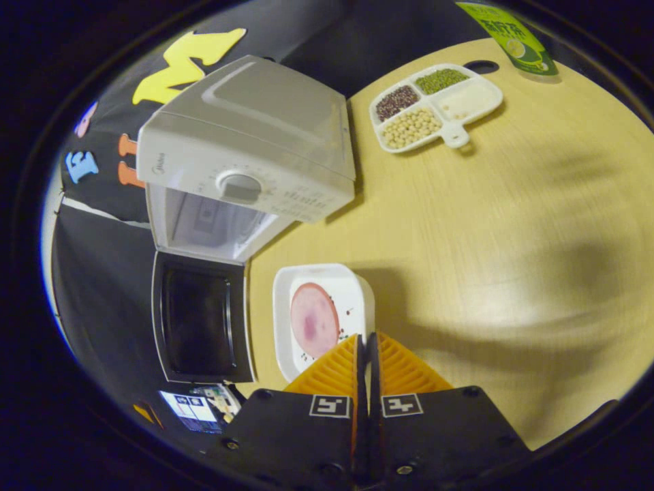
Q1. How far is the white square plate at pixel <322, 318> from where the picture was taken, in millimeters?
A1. Maybe 193 mm.

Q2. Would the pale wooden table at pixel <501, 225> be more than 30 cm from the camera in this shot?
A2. No.

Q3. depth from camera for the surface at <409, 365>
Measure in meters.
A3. Its depth is about 0.088 m.

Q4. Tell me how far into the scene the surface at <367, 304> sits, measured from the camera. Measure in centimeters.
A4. Roughly 14.0 cm from the viewpoint.

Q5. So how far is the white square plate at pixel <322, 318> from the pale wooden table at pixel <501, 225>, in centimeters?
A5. It comes to 17.7 cm.

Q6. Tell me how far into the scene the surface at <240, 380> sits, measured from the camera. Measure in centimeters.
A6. It's 40.7 cm away.

